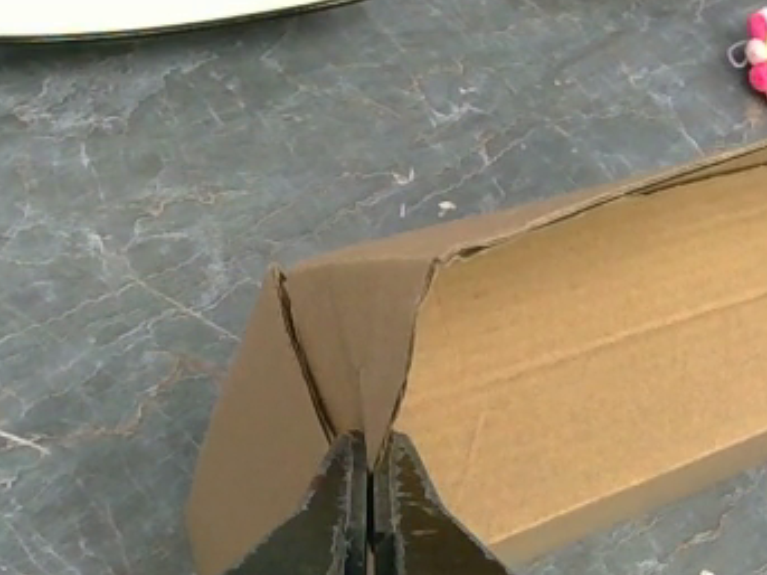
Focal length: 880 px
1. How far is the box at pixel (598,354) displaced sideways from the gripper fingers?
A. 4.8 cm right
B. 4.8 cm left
A
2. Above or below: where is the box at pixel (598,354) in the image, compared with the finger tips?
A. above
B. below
A
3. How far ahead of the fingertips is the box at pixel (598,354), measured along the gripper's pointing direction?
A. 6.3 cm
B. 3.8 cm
B
